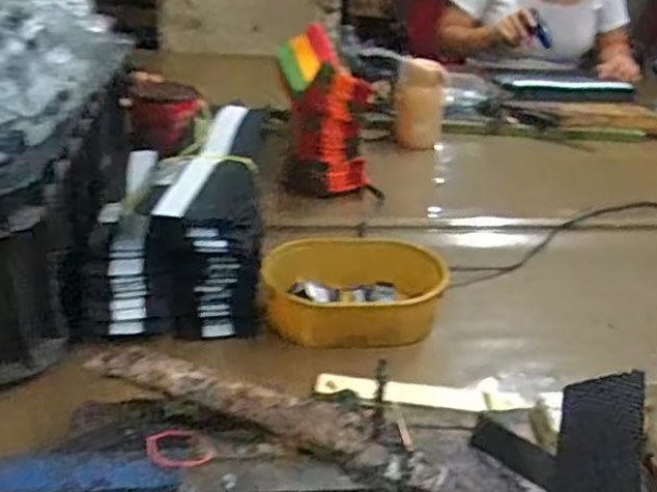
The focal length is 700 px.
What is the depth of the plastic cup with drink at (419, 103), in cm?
120.6
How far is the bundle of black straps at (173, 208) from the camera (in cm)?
78.7
